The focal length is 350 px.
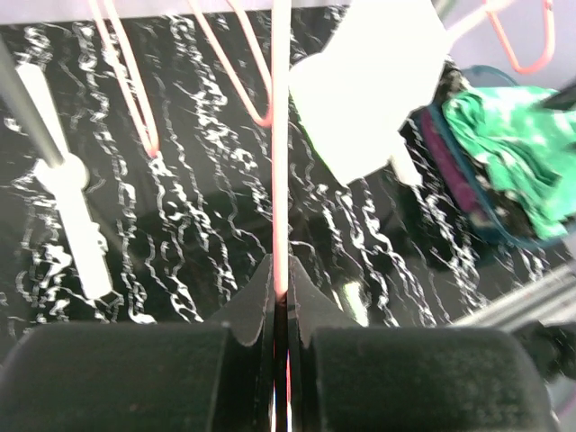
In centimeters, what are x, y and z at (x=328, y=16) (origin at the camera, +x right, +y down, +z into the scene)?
(8.7, -44.7, 76.7)

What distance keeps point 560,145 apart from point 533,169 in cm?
12.4

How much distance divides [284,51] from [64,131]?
0.554 meters

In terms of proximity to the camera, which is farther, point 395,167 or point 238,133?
point 395,167

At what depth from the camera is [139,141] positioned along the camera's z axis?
551 millimetres

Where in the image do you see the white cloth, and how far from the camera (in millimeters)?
[369,90], 544 millimeters

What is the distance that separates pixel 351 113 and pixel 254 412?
0.610m

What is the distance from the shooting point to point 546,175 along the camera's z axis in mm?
510

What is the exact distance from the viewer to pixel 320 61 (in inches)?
26.53

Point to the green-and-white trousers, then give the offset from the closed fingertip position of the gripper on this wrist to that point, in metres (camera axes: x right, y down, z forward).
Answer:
(508, 135), offset (0.373, -0.161, 0.438)

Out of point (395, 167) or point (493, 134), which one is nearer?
point (493, 134)

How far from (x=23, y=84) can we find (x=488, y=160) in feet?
2.009

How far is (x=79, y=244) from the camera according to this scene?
45.7 cm

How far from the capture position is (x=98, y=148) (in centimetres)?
52.9

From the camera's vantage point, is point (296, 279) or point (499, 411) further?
point (296, 279)

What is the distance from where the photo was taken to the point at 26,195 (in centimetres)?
47.9

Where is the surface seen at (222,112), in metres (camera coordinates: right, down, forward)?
(-0.116, -0.187, 0.609)

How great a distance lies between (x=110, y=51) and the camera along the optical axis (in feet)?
1.912

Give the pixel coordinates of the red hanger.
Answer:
(281, 135)

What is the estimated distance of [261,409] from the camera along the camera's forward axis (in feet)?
0.221
